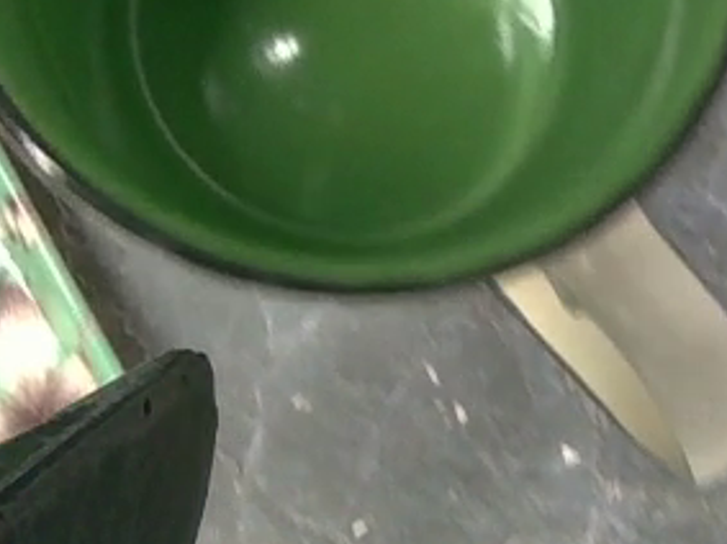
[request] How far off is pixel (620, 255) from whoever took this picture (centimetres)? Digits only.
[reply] 15.4
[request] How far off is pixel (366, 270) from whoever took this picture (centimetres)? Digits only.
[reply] 13.9
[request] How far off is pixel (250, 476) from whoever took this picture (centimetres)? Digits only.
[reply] 24.4
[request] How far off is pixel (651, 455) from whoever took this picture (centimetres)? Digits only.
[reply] 24.4
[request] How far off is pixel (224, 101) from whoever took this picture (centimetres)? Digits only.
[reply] 21.7
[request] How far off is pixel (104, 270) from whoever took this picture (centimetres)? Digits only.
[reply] 24.2
